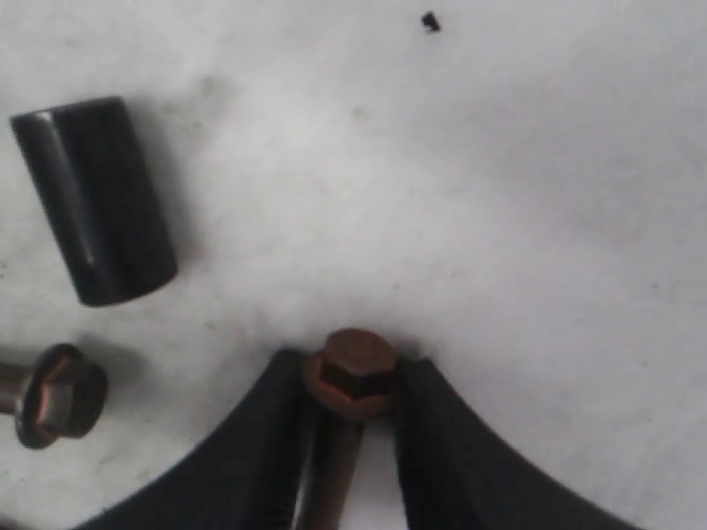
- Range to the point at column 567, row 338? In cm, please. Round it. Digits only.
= 12
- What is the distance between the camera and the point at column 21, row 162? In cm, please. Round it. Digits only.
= 10
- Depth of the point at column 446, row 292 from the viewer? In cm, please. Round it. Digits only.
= 11
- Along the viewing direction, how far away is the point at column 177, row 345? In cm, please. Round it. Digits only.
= 12
